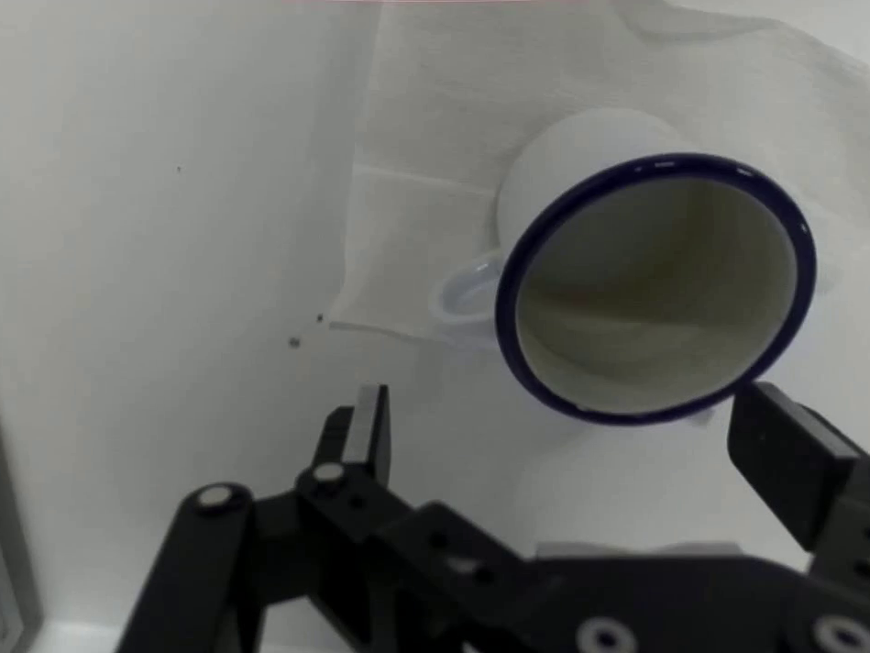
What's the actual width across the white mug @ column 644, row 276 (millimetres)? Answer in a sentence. Edge to edge, the white mug @ column 644, row 276 spans 112 mm.
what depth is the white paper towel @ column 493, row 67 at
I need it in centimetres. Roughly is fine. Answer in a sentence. Relative to the camera, the white paper towel @ column 493, row 67 sits at a depth of 22 cm.
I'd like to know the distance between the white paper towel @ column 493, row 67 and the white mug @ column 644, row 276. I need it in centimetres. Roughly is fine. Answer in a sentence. The real-world distance between the white paper towel @ column 493, row 67 and the white mug @ column 644, row 276 is approximately 10 cm.
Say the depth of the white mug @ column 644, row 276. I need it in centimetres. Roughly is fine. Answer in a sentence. The z-distance from the camera to the white mug @ column 644, row 276 is 26 cm.
